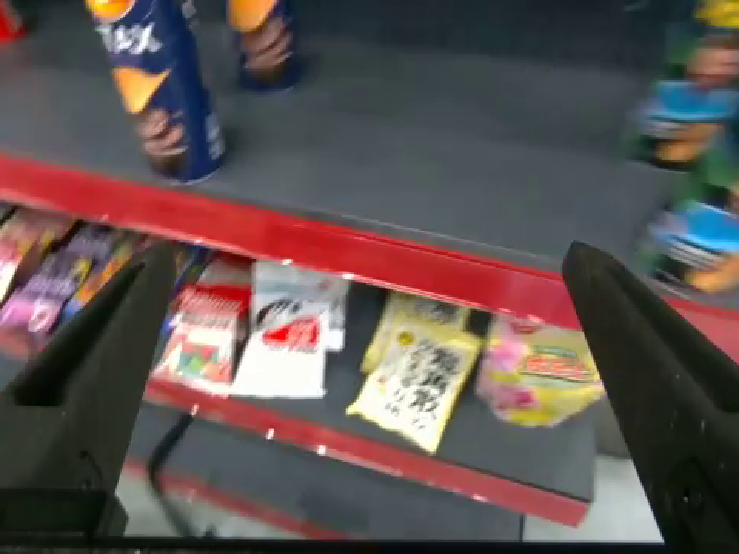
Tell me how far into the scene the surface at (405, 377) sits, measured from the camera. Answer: around 72.3cm
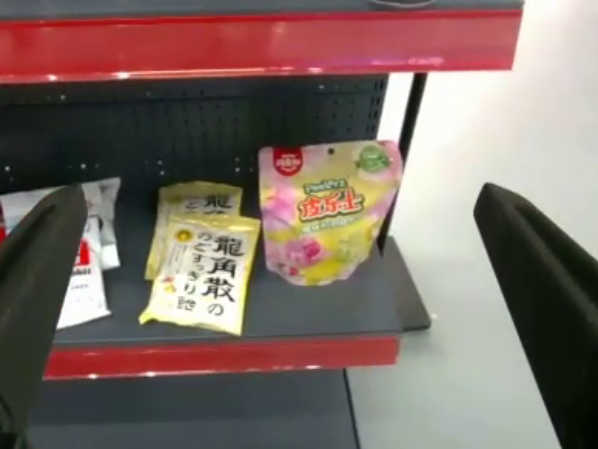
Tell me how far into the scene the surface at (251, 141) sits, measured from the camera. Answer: around 77.6cm
